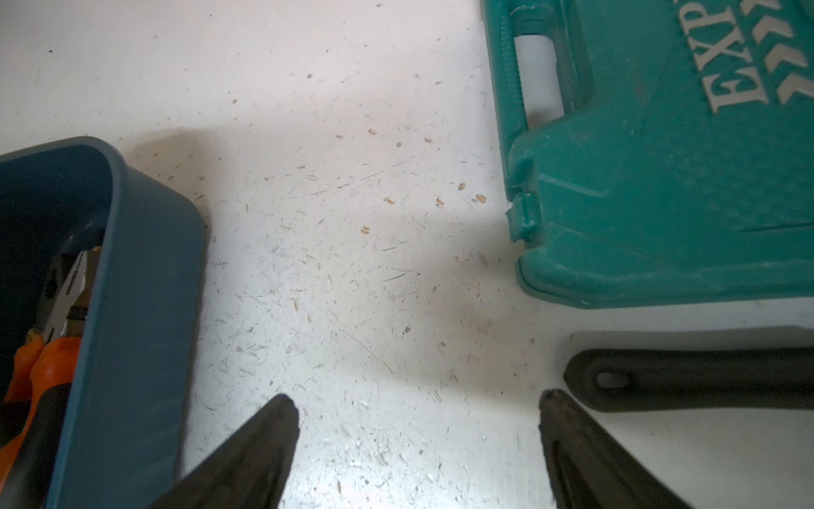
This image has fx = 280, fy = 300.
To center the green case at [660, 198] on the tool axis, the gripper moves 9.1 centimetres to the right and 5.5 centimetres up.
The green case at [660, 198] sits 11.7 centimetres from the gripper's fingertips.
